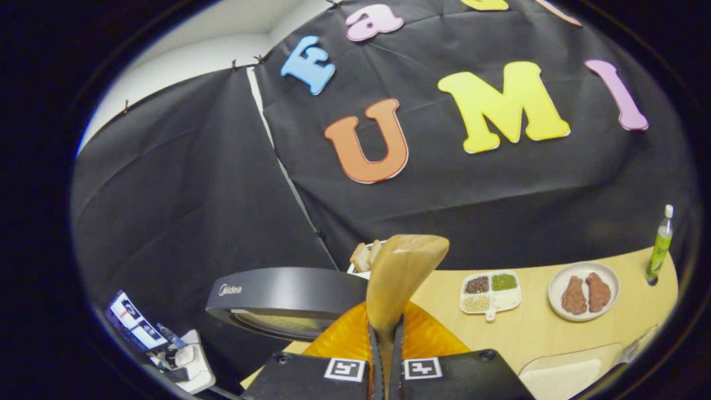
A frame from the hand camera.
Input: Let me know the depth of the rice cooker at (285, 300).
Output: 4.5 inches
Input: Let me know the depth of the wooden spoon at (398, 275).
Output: 3.5 inches
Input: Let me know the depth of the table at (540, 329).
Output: 8.9 inches
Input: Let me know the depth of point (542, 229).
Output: 17.9 inches
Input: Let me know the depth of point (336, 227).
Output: 36.5 inches
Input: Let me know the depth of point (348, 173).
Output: 31.7 inches
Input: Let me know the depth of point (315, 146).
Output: 33.2 inches
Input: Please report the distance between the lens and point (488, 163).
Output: 20.8 inches
